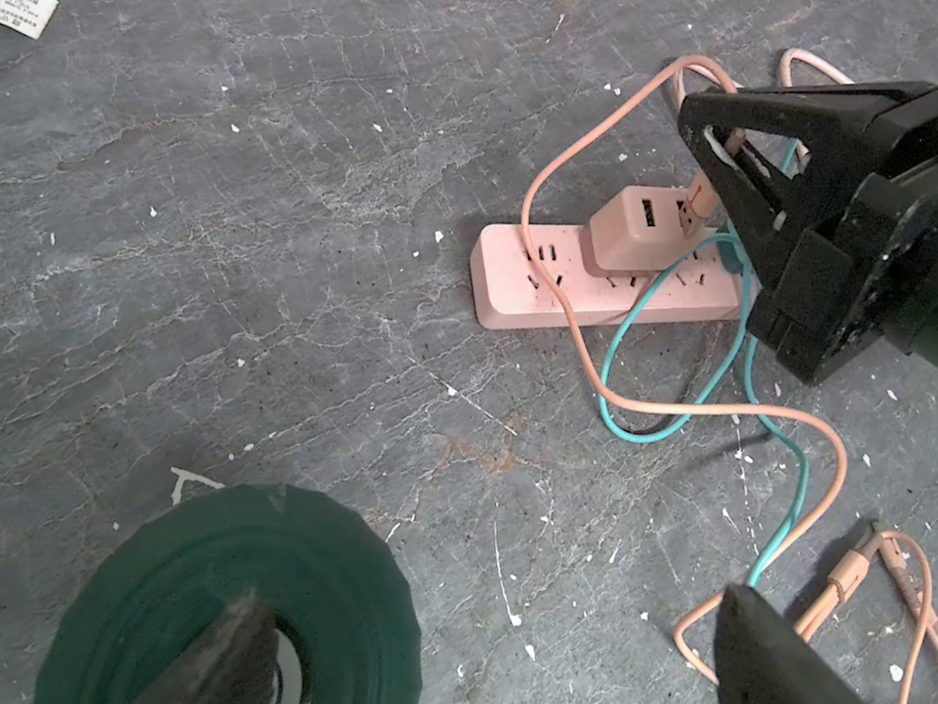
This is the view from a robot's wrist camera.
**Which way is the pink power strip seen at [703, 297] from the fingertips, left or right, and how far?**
11.1 centimeters right

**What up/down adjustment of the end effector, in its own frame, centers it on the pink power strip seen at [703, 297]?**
6.0 centimeters down

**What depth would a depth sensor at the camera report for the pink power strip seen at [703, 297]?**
Around 32.1 centimeters

